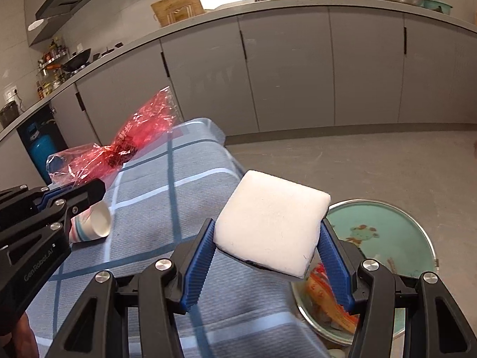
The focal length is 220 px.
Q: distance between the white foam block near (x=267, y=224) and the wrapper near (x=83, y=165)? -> 0.152m.
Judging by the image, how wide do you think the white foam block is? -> 0.055m.
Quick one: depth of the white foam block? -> 0.113m.
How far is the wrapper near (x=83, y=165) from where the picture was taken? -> 0.130m.
